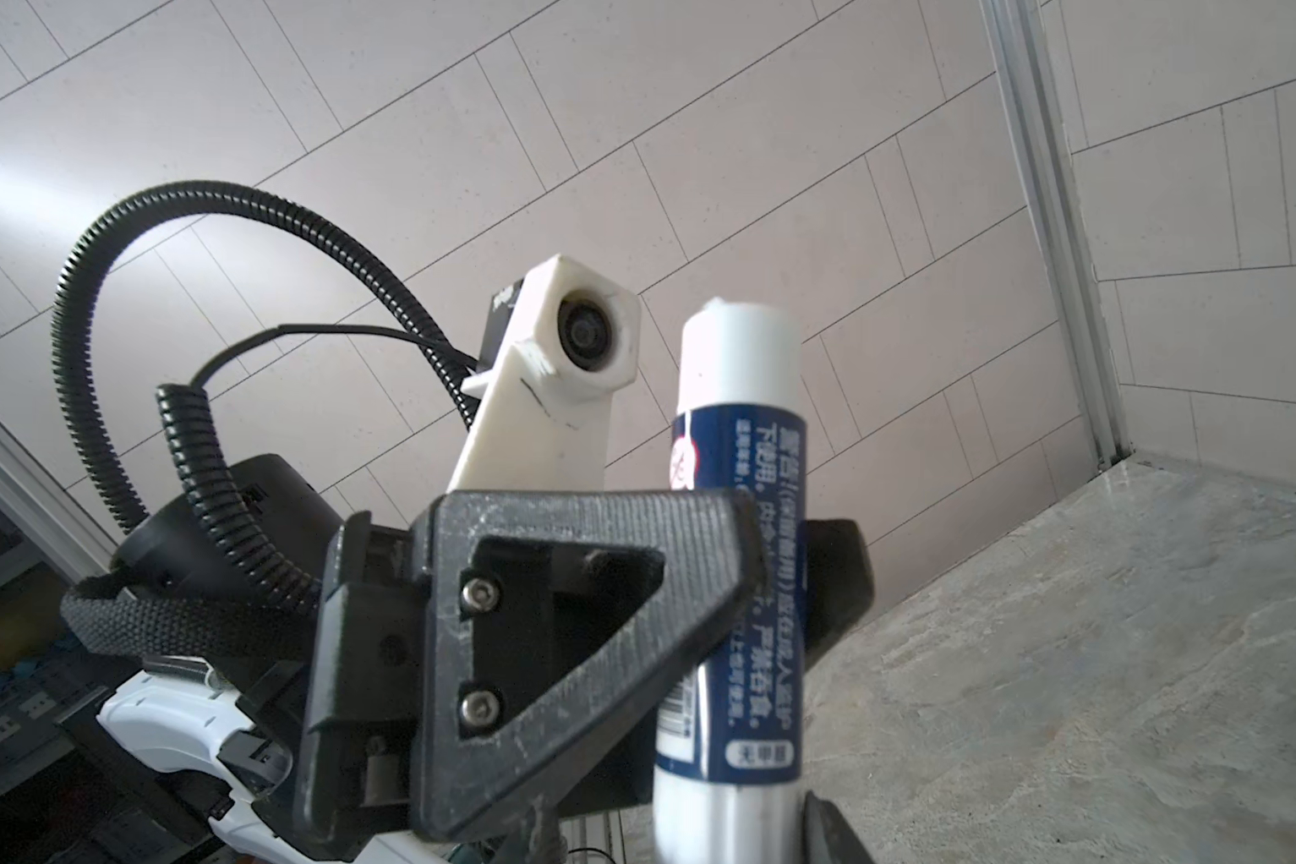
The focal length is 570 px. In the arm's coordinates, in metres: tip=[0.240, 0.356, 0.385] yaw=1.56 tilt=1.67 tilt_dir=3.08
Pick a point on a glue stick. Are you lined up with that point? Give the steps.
Glue stick: pixel (734, 712)
Going straight down, the gripper lands at: (672, 837)
Gap right in the image ≈ 0.019 m
Gap up in the image ≈ -0.001 m
Image right, in the arm's axes = (cos(yaw), sin(yaw)) = (cos(1.56), sin(1.56)) = (0.011, 1.000)
Image up, in the arm's axes = (-sin(yaw), cos(yaw)) = (-1.000, 0.011)
Move = gap right × image right + gap up × image up = 0.019 × (0.011, 1.000) + (-0.001) × (-1.000, 0.011) = (0.001, 0.019) m
Target = tip + move = (0.240, 0.356) + (0.001, 0.019) = (0.241, 0.375) m
Length of the move = √(0.001² + 0.019²) = 0.019 m
Lined up (within 0.02 m)? 0.019 < 0.02, so yes
